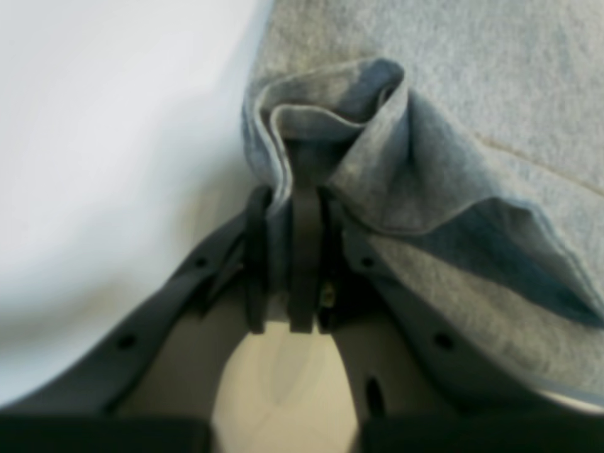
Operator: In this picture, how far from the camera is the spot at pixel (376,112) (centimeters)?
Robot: ~13.7 centimeters
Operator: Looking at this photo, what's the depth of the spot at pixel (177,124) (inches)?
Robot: ~4.8 inches
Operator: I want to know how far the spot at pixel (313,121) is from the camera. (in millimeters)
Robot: ~125 millimeters
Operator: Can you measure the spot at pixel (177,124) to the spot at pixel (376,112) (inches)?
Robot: ~3.0 inches
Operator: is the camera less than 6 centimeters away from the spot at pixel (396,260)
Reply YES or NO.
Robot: NO
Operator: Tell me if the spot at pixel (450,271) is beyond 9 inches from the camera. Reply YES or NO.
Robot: NO
